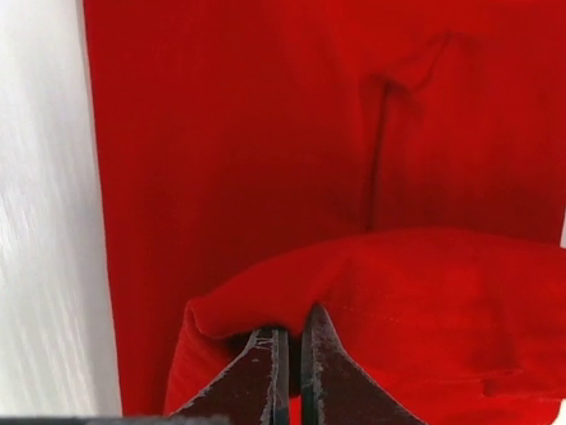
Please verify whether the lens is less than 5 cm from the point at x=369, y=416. No.
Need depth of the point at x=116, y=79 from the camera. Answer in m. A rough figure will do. Approximately 0.18 m.
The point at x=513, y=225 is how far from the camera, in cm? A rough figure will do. Approximately 26 cm.
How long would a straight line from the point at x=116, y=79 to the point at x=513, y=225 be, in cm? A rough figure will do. Approximately 19 cm.
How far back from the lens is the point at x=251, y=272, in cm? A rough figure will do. Approximately 15 cm.
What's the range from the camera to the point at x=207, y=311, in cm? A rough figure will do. Approximately 15 cm.
